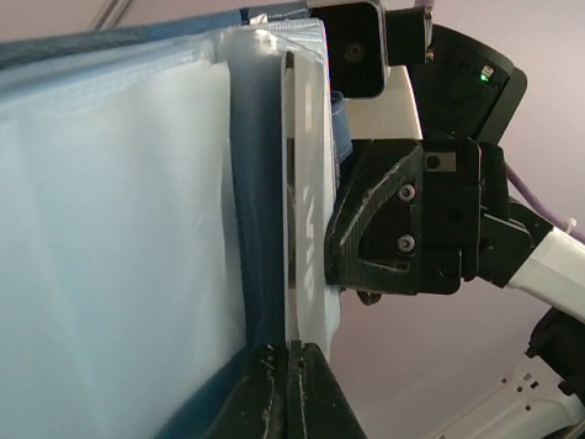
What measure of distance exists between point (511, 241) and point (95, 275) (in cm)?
29.7

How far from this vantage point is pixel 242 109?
9.8 cm

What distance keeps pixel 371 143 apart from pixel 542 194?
635 millimetres

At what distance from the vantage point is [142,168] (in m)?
0.07

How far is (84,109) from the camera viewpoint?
0.204 feet

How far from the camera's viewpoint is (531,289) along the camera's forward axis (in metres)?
0.36

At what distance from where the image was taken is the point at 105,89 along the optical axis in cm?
6.6

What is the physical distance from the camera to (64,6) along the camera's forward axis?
2.437 ft

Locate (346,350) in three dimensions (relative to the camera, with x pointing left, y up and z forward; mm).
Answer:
(-91, -220, 821)

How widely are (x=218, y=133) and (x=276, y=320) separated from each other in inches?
1.56

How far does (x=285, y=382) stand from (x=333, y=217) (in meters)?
0.08

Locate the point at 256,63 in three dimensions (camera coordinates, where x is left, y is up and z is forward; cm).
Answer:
(0.7, 3.2, 9.9)

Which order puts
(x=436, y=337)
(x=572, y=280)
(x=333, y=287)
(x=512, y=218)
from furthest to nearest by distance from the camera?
(x=436, y=337), (x=572, y=280), (x=512, y=218), (x=333, y=287)

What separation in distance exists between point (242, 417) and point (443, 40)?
0.26 meters

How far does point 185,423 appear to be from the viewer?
81 millimetres

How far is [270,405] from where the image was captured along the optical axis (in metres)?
0.07

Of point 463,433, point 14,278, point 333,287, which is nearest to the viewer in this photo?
point 14,278

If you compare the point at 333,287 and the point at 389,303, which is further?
the point at 389,303

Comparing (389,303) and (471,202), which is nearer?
(471,202)

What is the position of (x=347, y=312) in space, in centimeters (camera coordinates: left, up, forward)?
(-9.2, -15.4, 81.1)

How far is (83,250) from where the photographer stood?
0.198 ft

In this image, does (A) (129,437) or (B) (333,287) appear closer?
(A) (129,437)
